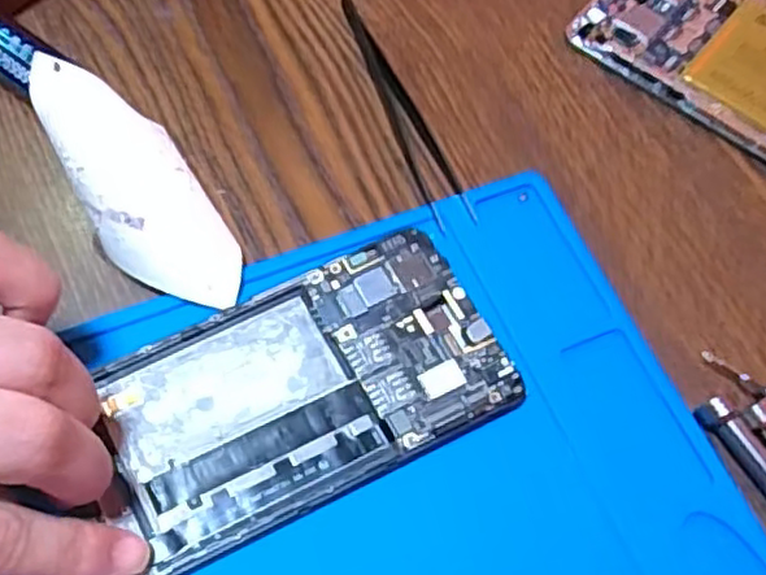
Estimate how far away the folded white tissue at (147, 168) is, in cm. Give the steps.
Endpoints: (46, 54), (211, 310)
Physical size ≈ 10.4 cm
Size in the image = √((211 - 46)² + (310 - 54)²) = 305 px
Focal length ≈ 790 px
Distance from the camera = focal length · physical size / size in the image = 790 · 10.4 / 305 = 26.9 cm
